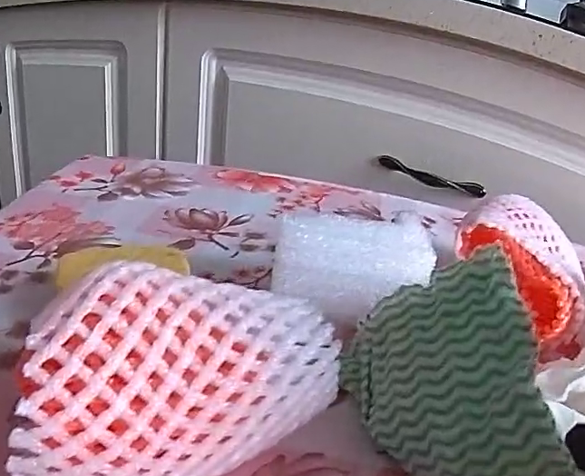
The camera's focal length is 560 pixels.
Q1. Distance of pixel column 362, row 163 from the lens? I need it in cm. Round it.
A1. 67cm

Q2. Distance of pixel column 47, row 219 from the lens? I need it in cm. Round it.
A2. 39cm

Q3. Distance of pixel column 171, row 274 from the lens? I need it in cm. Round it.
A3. 18cm

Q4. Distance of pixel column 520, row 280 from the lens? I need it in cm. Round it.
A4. 30cm

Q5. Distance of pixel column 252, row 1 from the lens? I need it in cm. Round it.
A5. 64cm

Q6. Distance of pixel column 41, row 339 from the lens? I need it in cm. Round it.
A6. 16cm

